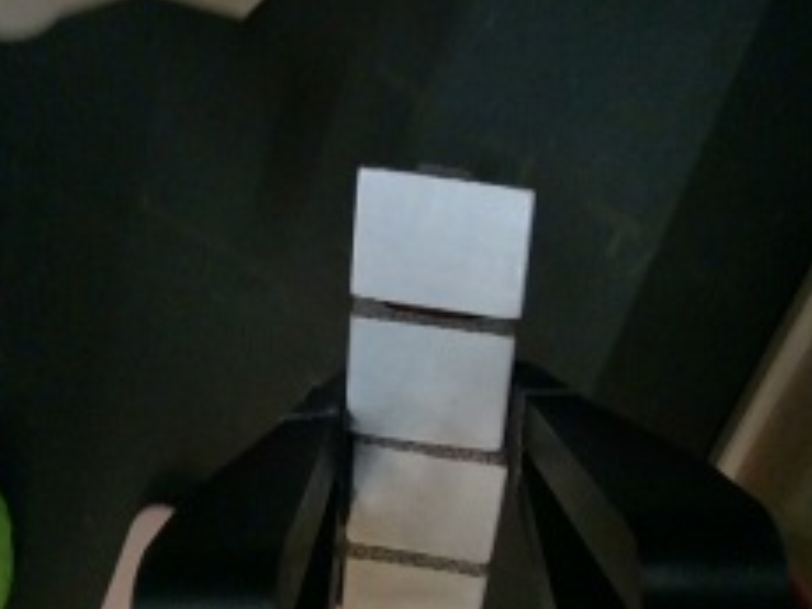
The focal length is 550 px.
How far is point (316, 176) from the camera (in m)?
0.206
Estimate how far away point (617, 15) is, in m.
0.181
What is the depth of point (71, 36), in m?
0.207
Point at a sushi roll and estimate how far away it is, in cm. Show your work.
Location: (435, 274)
Edges: (347, 402), (504, 417)
Apparent span = √((504 − 347)² + (417 − 402)²) = 158 px
Real span ≈ 3.3 cm
Distance = focal length × real span ÷ apparent span = 550 × 3.3 ÷ 158 = 11.5 cm
